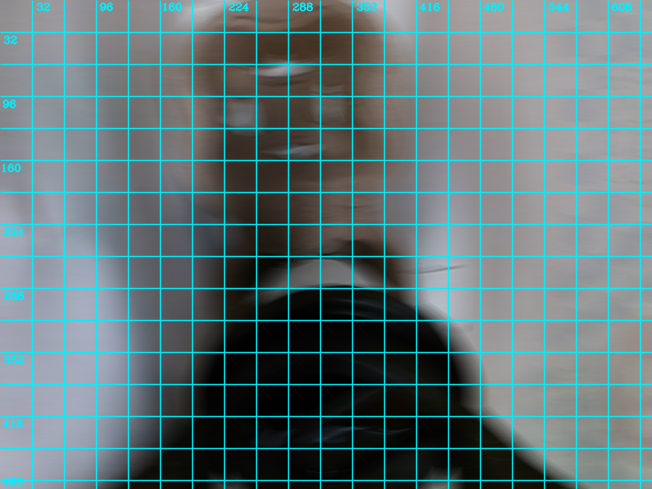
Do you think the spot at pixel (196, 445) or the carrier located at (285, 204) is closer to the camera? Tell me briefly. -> The spot at pixel (196, 445) is nearer the lens.
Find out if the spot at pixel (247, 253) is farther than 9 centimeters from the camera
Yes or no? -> yes
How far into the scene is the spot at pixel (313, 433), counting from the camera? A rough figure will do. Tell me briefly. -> About 9 centimeters.
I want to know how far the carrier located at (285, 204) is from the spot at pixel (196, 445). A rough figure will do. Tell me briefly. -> That's roughly 12 centimeters.
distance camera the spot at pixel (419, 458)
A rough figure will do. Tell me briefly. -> It's roughly 9 centimeters from the lens.
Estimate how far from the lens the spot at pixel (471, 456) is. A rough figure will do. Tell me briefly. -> Around 7 centimeters.
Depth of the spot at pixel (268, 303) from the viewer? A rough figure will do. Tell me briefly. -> Looks like 9 centimeters.
